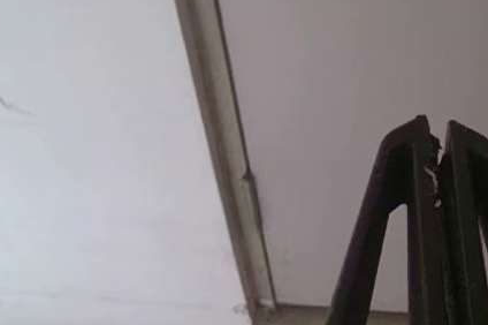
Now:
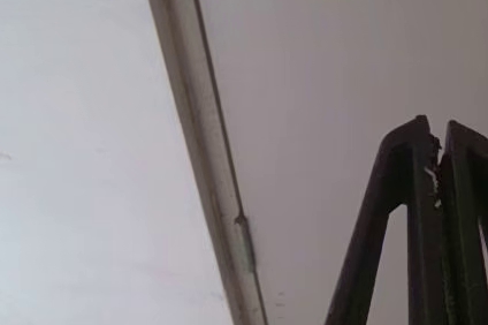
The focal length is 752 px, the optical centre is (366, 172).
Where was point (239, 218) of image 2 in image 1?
[247, 175]
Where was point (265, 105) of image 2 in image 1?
[271, 63]
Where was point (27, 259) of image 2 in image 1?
[44, 217]
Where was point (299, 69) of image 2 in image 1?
[304, 27]
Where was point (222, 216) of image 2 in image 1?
[230, 172]
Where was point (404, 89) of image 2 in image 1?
[401, 46]
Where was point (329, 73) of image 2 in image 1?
[332, 30]
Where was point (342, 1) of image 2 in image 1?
out of view
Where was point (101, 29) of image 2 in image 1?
out of view
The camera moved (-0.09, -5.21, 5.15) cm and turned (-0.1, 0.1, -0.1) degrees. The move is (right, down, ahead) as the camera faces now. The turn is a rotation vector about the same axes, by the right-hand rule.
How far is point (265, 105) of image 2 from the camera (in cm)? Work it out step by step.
Same point in image 1: (271, 63)
Lens distortion: small
Corrected for the turn = (271, 63) rotated by (0.1, -0.1, 0.1) degrees = (270, 61)
Disparity in y = 61 - 105 = -44 px
Pixels from centre = 61 - 172 = -111 px
Depth = (focal length * move down - pixels from centre * move ahead) / disparity = (752 * (-5.21) - (-111) * 5.15) / (-44) = (-3917.92 - (-571.65)) / (-44) = -3346.27 / (-44) = 76.1 cm
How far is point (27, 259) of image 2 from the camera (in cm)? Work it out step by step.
Same point in image 1: (44, 217)
Lens distortion: small
Corrected for the turn = (44, 217) rotated by (0.1, -0.1, 0.1) degrees = (42, 215)
Disparity in y = 215 - 259 = -44 px
Pixels from centre = 215 - 172 = 43 px
Depth = (focal length * move down - pixels from centre * move ahead) / disparity = (752 * (-5.21) - 43 * 5.15) / (-44) = (-3917.92 - 221.45) / (-44) = -4139.37 / (-44) = 94.1 cm
